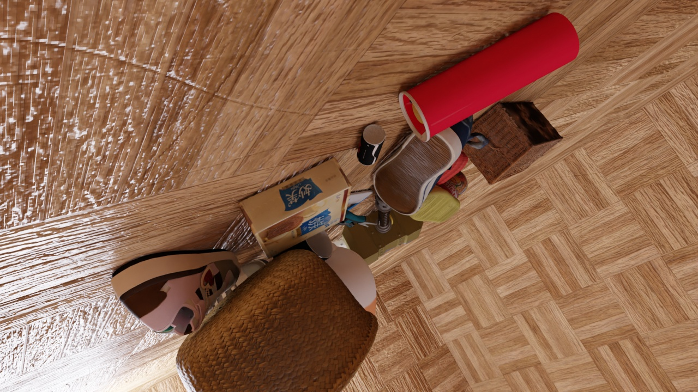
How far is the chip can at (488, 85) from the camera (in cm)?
63.0
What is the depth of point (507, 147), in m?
0.941
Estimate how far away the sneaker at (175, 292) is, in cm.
80.3
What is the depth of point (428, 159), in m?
0.805
